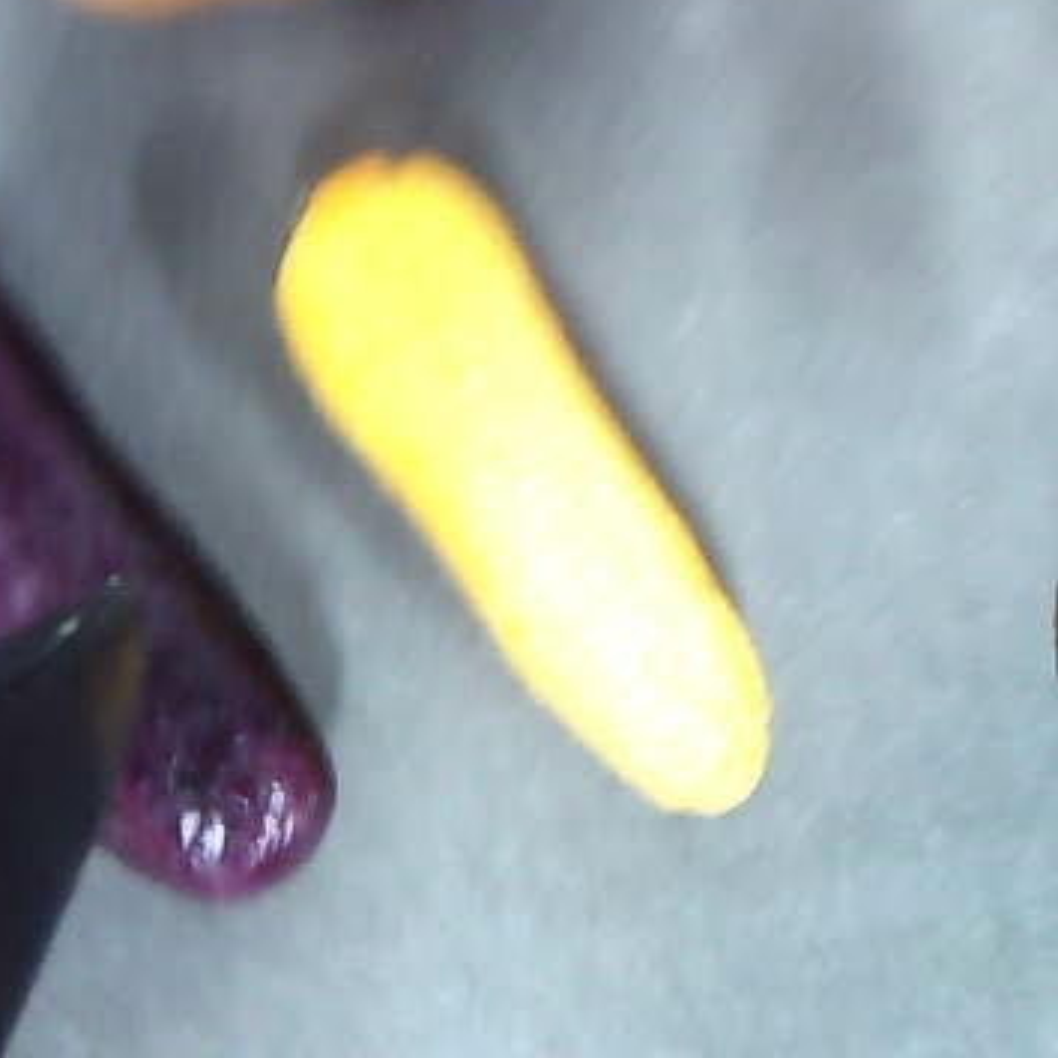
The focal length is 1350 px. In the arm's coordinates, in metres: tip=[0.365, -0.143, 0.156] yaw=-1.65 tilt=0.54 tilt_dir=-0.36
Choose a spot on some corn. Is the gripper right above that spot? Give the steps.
Corn: at (518, 476)
Spot straight below the gripper: (507, 594)
Offset right in the picture: about 0.001 m
Offset up in the picture: about 0.020 m
Picture right, in the arm's axes = (cos(yaw), sin(yaw)) = (cos(-1.65), sin(-1.65)) = (-0.079, -0.997)
Picture up, in the arm's axes = (-sin(yaw), cos(yaw)) = (0.997, -0.079)
Move = offset right * picture right + offset up * picture up = 0.001 * (-0.079, -0.997) + 0.020 * (0.997, -0.079) = (0.020, -0.003) m
New position = tip + move = (0.365, -0.143) + (0.020, -0.003) = (0.385, -0.146) m
Distance to move = sqrt(0.020^2 + (-0.003)^2) = 0.02022 m
Lined up (within 0.02 m)? 0.02022 >= 0.02, so no
